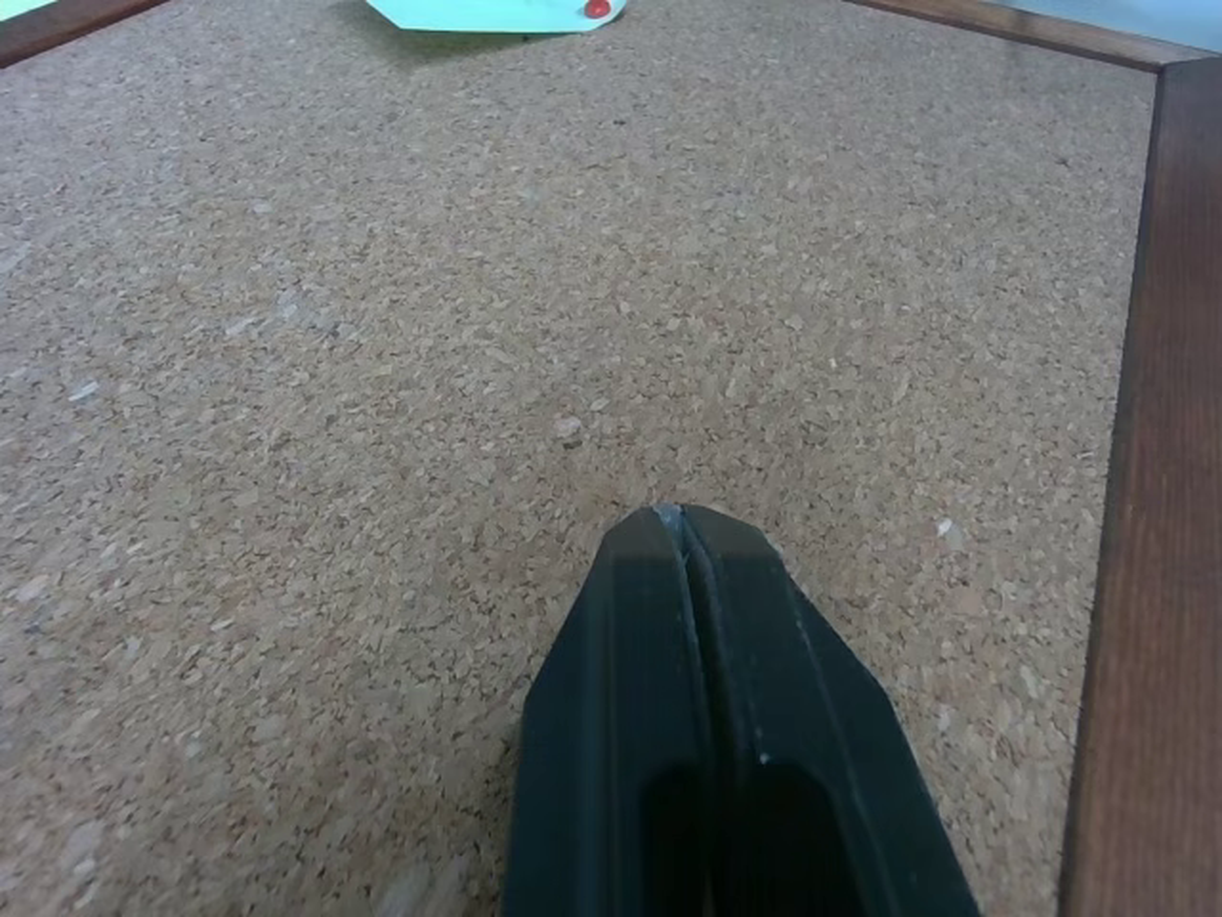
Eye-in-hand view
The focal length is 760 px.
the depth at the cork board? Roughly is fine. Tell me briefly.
From the lens, the cork board is about 13 cm away.
